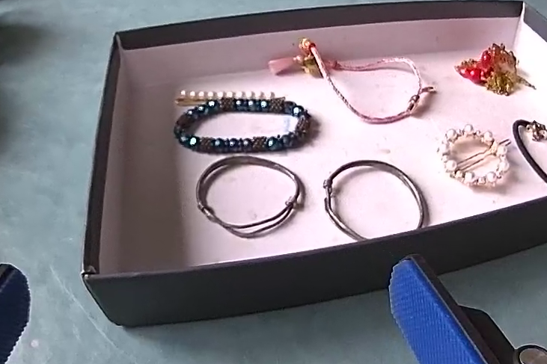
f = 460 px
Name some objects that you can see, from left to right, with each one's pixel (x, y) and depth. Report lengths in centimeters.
blue beaded bracelet: [294, 138]; 23.7 cm
pink string bracelet: [309, 59]; 28.4 cm
pearl hair clip: [463, 170]; 21.2 cm
red beaded jewelry: [496, 69]; 25.8 cm

